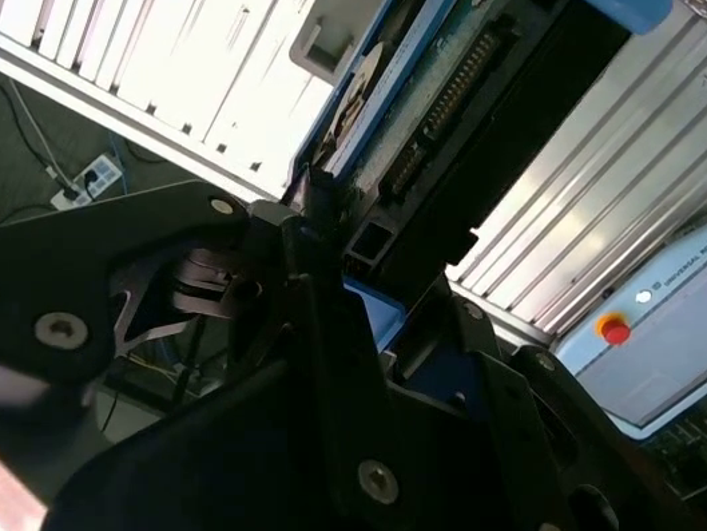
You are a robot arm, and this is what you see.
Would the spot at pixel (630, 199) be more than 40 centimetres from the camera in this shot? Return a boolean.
True
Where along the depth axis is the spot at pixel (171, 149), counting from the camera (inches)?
21.6
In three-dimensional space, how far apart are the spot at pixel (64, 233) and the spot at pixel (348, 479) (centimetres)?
5.9
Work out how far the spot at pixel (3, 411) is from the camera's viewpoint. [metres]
0.065
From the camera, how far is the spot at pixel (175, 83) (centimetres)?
51.3
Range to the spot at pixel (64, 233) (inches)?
3.3
